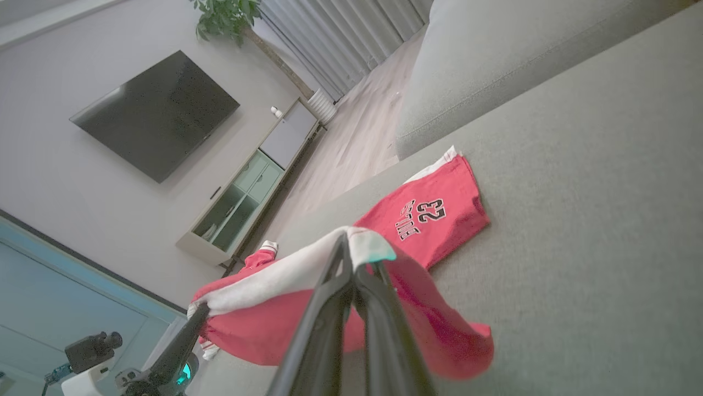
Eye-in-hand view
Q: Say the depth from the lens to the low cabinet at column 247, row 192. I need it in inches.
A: Roughly 94.3 in from the viewpoint.
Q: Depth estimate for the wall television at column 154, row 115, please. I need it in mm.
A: That's 2283 mm.
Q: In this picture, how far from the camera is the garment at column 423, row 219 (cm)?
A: The depth is 30.8 cm.
